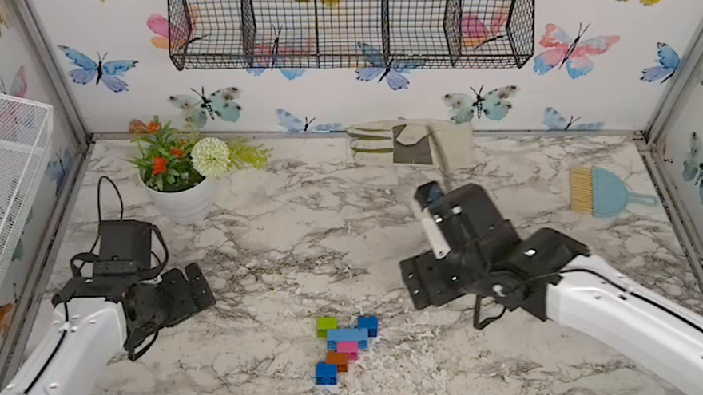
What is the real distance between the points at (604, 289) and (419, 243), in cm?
54.0
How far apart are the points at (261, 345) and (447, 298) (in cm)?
34.4
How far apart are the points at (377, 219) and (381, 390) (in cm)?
32.4
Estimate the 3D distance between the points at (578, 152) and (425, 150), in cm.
30.9
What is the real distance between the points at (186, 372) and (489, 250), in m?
0.530
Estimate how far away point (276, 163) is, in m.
1.193
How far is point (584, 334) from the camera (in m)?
0.558
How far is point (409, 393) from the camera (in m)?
0.899
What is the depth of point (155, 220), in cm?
109.8
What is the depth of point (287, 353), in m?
0.938
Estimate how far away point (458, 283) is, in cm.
70.9
